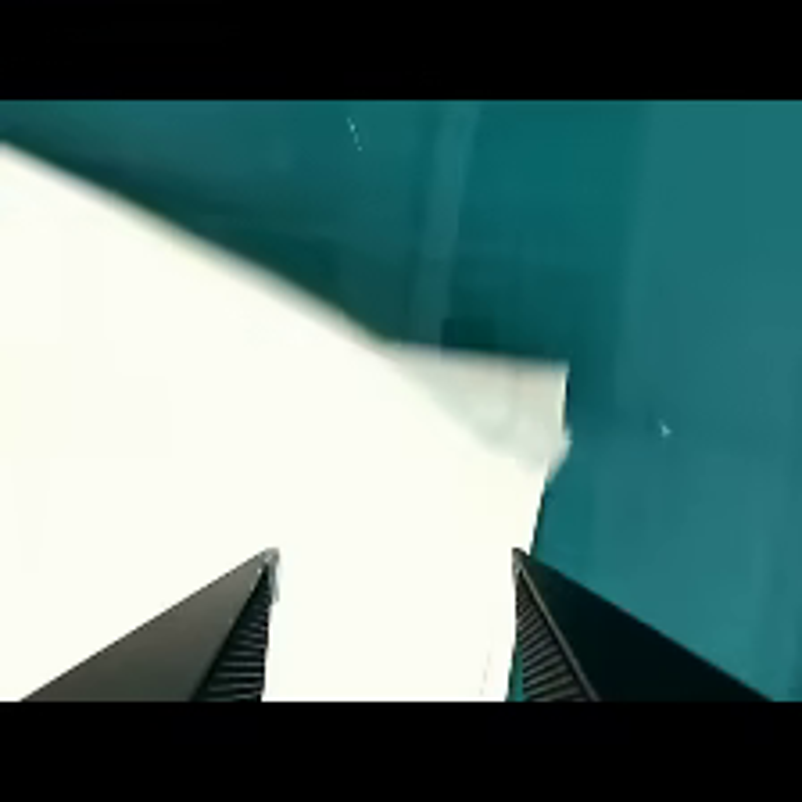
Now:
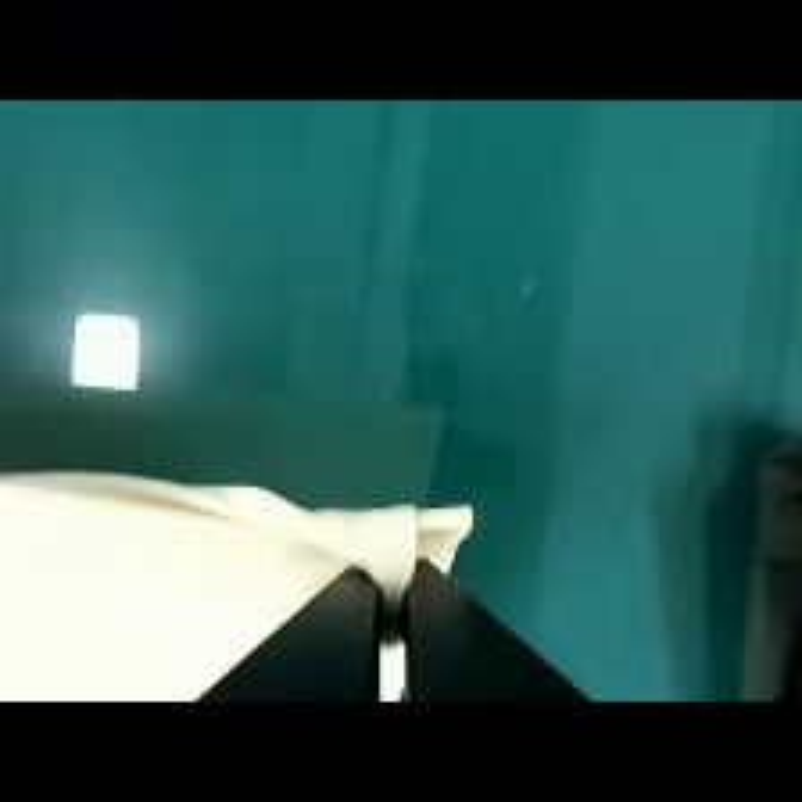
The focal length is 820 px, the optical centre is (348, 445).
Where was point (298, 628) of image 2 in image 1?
on the gripper
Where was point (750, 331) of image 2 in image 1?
out of view
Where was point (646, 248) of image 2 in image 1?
out of view
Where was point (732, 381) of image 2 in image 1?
out of view
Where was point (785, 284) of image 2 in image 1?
out of view
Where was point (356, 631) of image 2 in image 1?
on the gripper
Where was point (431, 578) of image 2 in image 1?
on the gripper
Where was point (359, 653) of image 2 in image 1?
on the gripper
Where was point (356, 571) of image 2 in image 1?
on the gripper
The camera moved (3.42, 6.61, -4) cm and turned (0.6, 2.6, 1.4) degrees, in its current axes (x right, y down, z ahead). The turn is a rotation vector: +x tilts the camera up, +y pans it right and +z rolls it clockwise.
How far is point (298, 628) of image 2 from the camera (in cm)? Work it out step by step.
In image 1: it moves with the camera, so can't triangulate
Depth ~ 12.9 cm
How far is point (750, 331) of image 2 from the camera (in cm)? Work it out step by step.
In image 1: out of view, so can't triangulate
Depth ~ 34.4 cm
